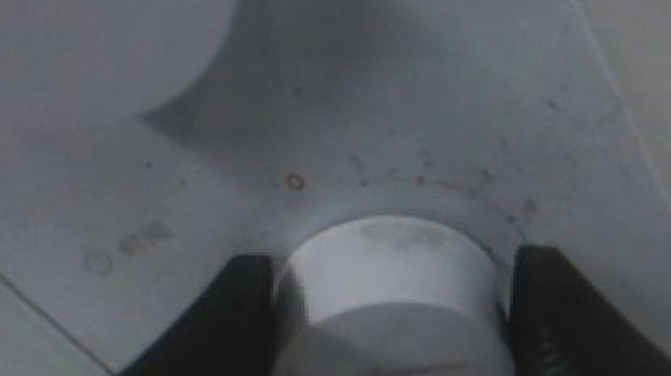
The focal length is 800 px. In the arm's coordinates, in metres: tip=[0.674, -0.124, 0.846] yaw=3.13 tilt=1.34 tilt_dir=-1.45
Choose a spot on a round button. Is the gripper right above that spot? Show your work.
Round button: pixel (393, 373)
Where the gripper would land: (389, 308)
Gap right in the picture ≈ 0.000 m
Gap up in the picture ≈ -0.011 m
Picture right, in the arm's axes = (cos(yaw), sin(yaw)) = (cos(3.13), sin(3.13)) = (-1.000, 0.012)
Picture up, in the arm's axes = (-sin(yaw), cos(yaw)) = (-0.012, -1.000)
Move = gap right · picture right + gap up · picture up = 0.000 · (-1.000, 0.012) + (-0.011) · (-0.012, -1.000) = (0.000, 0.011) m
Goal = tip + move = (0.674, -0.124) + (0.000, 0.011) = (0.674, -0.113) m
Distance to move = √(0.000² + 0.011²) = 0.011 m
Lined up (within 0.02 m)? 0.011 < 0.02, so yes
